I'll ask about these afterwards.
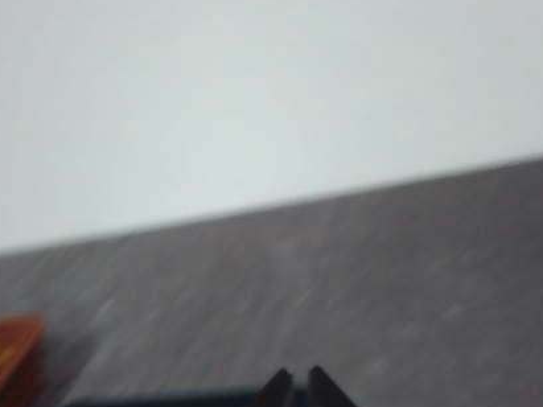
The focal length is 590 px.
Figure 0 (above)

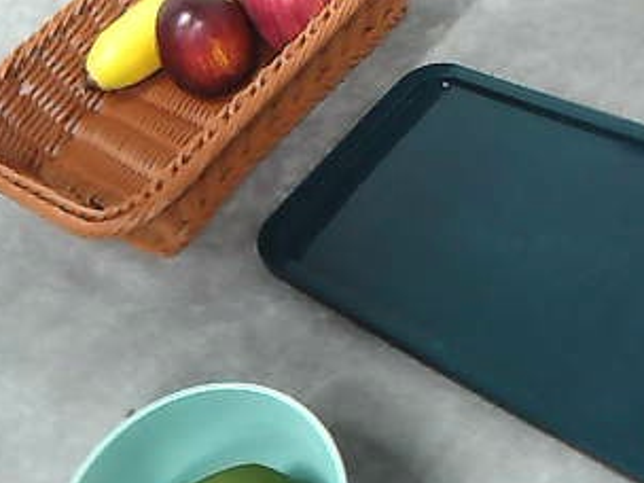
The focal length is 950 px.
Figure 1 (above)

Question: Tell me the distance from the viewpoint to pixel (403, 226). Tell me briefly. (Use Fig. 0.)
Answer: I'd estimate 66.5 centimetres.

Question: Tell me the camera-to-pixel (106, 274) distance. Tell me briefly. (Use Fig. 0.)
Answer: The depth is 79.7 centimetres.

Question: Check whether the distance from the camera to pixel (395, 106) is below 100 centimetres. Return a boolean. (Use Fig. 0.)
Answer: True

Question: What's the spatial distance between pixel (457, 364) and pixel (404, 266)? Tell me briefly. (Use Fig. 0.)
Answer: I'd say 15.4 centimetres.

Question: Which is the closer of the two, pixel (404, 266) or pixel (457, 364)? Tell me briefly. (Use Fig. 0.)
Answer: Should be pixel (457, 364).

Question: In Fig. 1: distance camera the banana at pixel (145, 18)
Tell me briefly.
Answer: About 59.0 centimetres.

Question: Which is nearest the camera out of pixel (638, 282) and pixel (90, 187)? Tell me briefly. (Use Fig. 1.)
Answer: Looks like pixel (638, 282).

